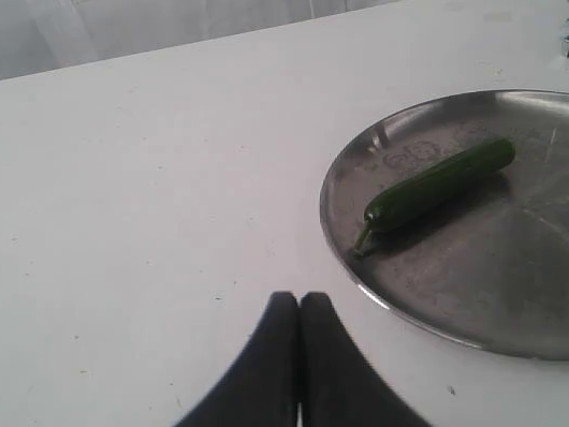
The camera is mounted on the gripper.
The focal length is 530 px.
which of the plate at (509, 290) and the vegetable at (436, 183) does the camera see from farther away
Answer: vegetable
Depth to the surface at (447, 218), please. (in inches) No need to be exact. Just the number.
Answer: 12
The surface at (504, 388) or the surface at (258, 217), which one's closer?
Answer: surface at (504, 388)
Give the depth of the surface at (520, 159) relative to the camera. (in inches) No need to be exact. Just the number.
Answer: 14
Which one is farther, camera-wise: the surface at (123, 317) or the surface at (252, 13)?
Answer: surface at (252, 13)
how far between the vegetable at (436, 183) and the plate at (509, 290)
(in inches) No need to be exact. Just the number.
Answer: 3
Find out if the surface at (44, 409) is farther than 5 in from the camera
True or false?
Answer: true
